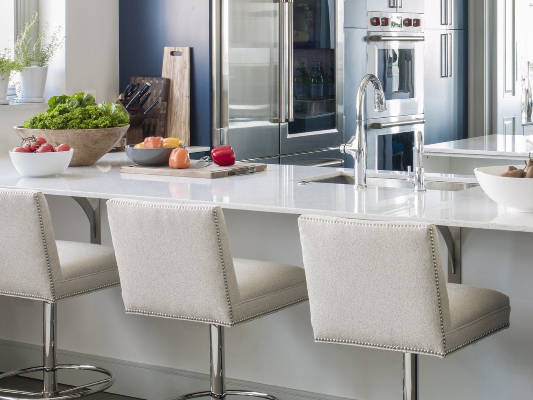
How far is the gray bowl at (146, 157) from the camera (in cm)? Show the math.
Endpoints: (125, 148), (173, 149)
True span ≈ 19.6 cm
Span in the image = √((173 − 125)² + (149 − 148)²) = 48 px
Focal length ≈ 1070 px
Depth = focal length × true span ÷ span in the image = 1070 × 19.6 ÷ 48 = 436.9 cm
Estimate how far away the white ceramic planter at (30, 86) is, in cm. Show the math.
Endpoints: (32, 65), (32, 102)
True span ≈ 17.7 cm
Span in the image = 102 − 65 = 37 px
Depth = focal length × true span ÷ span in the image = 1070 × 17.7 ÷ 37 = 511.9 cm
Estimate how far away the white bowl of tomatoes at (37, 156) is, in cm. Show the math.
Endpoints: (10, 157), (71, 157)
True span ≈ 23.6 cm
Span in the image = 71 − 10 = 61 px
Depth = focal length × true span ÷ span in the image = 1070 × 23.6 ÷ 61 = 414.0 cm
